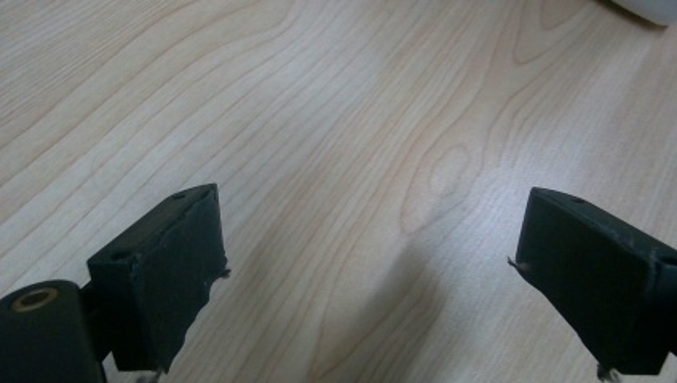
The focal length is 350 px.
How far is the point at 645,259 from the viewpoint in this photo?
0.200 ft

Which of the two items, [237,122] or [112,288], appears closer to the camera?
[112,288]

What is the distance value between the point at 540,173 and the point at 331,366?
0.355ft

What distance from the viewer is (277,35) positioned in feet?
0.482

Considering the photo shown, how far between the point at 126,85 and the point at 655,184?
216 mm

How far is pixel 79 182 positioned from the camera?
0.391ft

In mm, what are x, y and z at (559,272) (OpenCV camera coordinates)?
(52, 19, 81)

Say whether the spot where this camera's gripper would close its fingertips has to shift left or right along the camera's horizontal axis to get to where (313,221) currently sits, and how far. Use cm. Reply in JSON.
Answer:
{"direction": "left", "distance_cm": 1.8}

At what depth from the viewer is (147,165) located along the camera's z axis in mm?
123

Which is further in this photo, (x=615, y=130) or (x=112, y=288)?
(x=615, y=130)

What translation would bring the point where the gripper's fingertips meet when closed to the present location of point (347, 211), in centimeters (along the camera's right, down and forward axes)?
(-0.7, 0.0, 1.1)

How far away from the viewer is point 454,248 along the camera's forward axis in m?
0.124

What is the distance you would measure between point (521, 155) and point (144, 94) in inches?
5.92

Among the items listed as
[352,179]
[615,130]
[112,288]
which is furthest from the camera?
[615,130]

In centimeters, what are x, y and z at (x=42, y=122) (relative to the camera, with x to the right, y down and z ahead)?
(-10.8, -2.5, 12.5)

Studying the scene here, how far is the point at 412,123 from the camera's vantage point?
0.140m

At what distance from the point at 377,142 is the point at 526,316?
0.267ft

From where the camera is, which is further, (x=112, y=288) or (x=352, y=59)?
(x=352, y=59)

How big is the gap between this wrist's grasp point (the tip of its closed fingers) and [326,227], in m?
0.017

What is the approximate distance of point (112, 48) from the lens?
0.451 ft

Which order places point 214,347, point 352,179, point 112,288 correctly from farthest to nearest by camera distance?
1. point 352,179
2. point 214,347
3. point 112,288

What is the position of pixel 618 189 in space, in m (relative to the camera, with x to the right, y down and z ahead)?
(0.114, -0.001, 0.140)

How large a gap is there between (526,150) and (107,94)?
166 millimetres

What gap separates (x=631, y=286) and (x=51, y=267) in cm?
15.3

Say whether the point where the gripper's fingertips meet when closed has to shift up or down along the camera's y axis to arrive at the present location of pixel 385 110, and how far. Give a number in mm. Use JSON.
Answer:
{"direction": "up", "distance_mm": 40}

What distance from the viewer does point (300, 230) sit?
0.121 metres

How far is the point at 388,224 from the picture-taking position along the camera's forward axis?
12.5 cm
